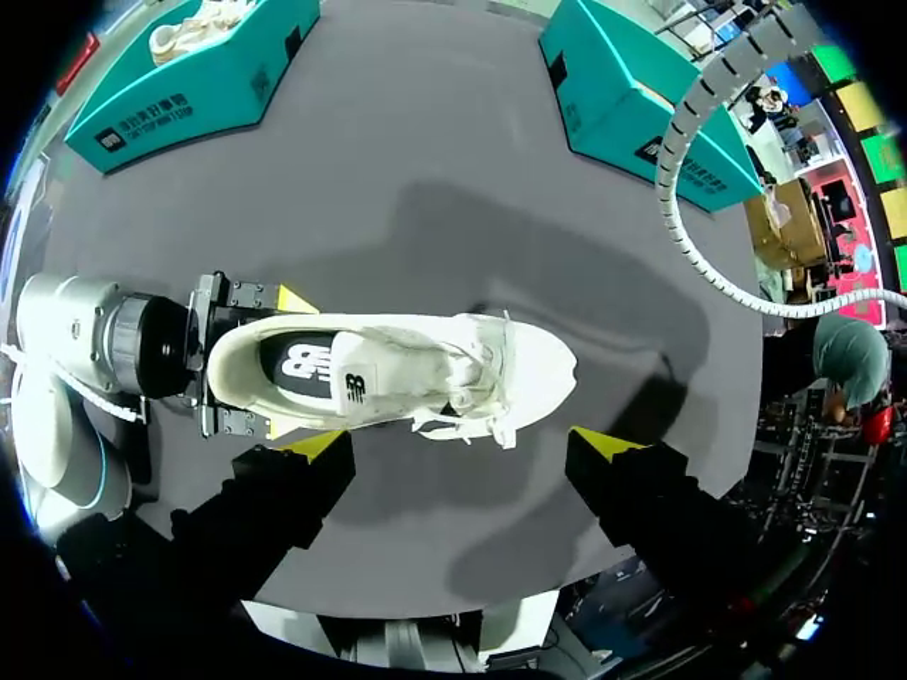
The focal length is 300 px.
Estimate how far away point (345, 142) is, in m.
0.267
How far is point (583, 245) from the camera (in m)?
0.324
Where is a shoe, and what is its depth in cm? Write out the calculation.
Position in the image: (398, 374)
Edges: (386, 422), (396, 315)
Span in the image = sqrt((396 - 386)^2 + (422 - 315)^2) = 107 px
Real span ≈ 6.9 cm
Distance from the camera = focal length * real span / span in the image = 300 * 6.9 / 107 = 19.3 cm
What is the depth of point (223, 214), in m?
0.231
